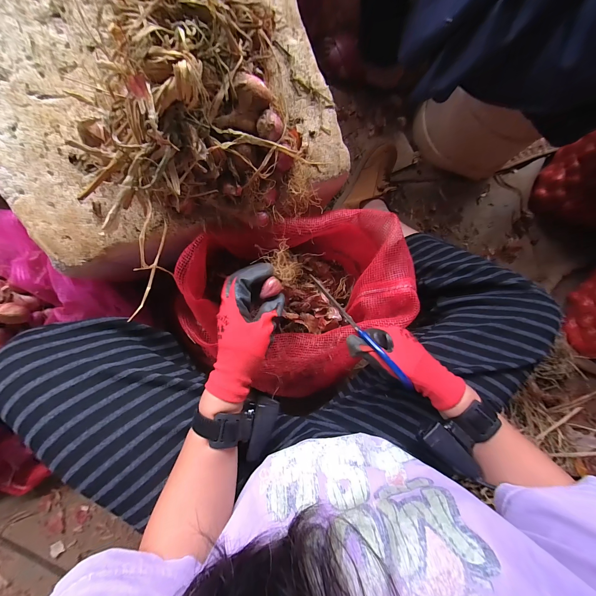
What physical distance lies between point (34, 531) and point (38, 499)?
0.063 metres

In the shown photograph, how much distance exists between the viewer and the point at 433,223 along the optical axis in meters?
0.773

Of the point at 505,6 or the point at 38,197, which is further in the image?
the point at 505,6

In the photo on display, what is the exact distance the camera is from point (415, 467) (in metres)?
0.292

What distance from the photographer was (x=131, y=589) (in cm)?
20.1

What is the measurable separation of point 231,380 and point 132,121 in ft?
0.906

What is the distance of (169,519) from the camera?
0.262m

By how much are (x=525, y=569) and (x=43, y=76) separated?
66.9 cm

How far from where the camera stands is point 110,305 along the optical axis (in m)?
0.431

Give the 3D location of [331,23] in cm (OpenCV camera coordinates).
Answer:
(9.3, -74.8, 69.0)

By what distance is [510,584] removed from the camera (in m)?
0.173

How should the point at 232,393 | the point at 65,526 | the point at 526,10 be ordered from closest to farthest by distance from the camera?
the point at 232,393
the point at 526,10
the point at 65,526

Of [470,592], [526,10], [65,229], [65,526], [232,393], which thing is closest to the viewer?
[470,592]

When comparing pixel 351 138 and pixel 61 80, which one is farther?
pixel 351 138

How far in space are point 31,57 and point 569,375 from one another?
1.258 meters

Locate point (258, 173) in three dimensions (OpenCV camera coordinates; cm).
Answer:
(-4.6, -14.4, 29.4)

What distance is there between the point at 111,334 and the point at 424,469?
44.1cm

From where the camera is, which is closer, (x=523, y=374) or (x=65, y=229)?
(x=65, y=229)

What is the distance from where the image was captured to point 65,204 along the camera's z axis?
0.320 m

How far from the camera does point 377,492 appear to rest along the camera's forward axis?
0.875 feet

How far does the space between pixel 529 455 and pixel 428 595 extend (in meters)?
0.216

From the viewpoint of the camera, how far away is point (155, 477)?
0.982 ft

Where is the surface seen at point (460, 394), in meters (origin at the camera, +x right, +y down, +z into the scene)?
(0.205, 0.121, 0.320)
